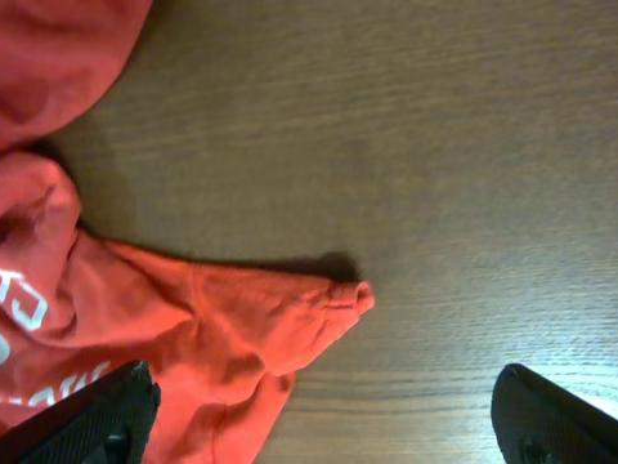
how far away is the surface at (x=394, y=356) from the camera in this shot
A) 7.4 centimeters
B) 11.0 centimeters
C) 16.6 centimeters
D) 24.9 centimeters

D)

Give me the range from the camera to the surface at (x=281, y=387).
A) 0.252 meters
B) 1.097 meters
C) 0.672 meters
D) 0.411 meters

A)

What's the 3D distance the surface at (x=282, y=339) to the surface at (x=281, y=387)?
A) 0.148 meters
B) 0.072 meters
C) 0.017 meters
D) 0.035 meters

D)

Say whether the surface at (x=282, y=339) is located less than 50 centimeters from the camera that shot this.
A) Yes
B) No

A)

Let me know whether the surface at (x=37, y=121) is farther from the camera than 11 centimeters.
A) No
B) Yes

B)

